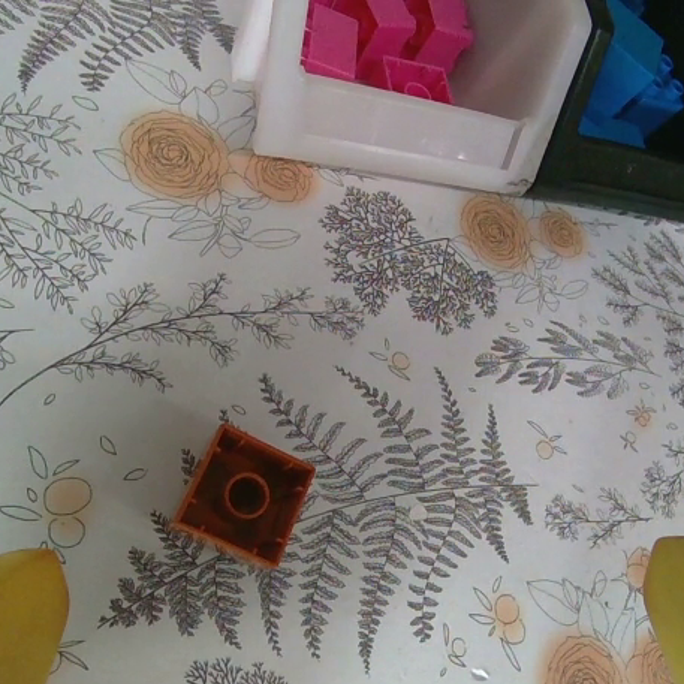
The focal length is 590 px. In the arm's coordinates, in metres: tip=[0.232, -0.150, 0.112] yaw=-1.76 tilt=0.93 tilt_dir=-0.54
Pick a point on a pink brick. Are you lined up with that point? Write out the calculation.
Pink brick: pixel (443, 36)
Where the gripper would land, going straight down: (220, 589)
Error right in the image ~ 0.074 m
Error up in the image ~ 0.227 m
Image right, in the arm's axes = (cos(yaw), sin(yaw)) = (cos(-1.76), sin(-1.76)) = (-0.188, -0.982)
Image up, in the arm's axes = (-sin(yaw), cos(yaw)) = (0.982, -0.188)
Move = error right * image right + error up * image up = 0.074 * (-0.188, -0.982) + 0.227 * (0.982, -0.188) = (0.209, -0.115) m
Target = tip + move = (0.232, -0.150) + (0.209, -0.115) = (0.441, -0.265) m
Distance to move = sqrt(0.209**2 + (-0.115)**2) = 0.239 m
Lined up (within 0.02 m)? 0.239 >= 0.02, so no
